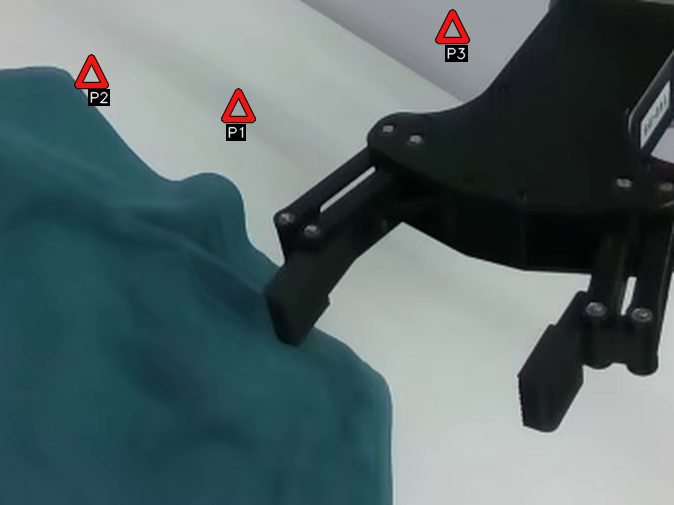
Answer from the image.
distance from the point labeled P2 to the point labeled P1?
around 3.4 in

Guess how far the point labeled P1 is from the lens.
around 24.9 in

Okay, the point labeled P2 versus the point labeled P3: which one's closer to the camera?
the point labeled P2

